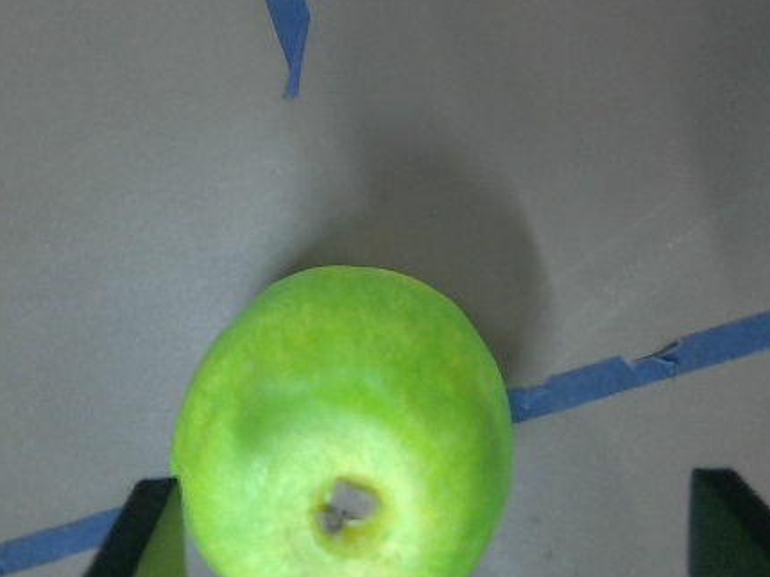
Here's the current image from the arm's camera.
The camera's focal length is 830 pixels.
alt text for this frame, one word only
Fruit

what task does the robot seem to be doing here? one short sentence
It looks like the gripper is lining up to pick up the green apple.

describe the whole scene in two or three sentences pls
A green apple sits on a plain grey surface, with its shadow falling behind it. Strips of blue tape are stuck to the surface, one running behind the apple and a short piece near the top. Dark gripper tips show at the lower left and right edges.

How much more forward travel do the fingers need to be level with the apple near 344,443? Give it in cm. Tell me briefly.
0.5cm more.

hmm, the apple near 344,443... left of my hand or right? Tell me briefly.
The answer is left.

